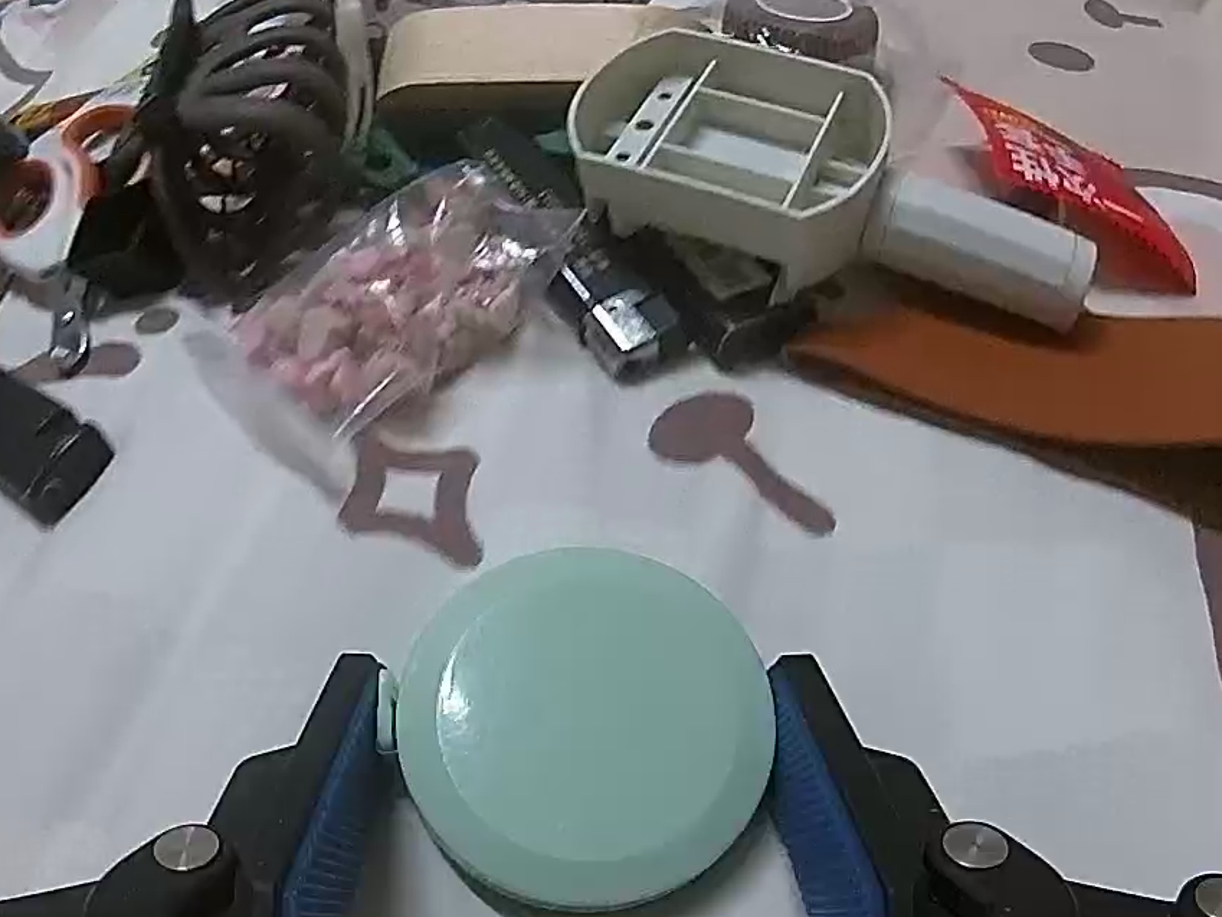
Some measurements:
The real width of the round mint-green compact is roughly 47mm.
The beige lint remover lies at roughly 165mm from the camera.
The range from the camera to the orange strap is 139mm.
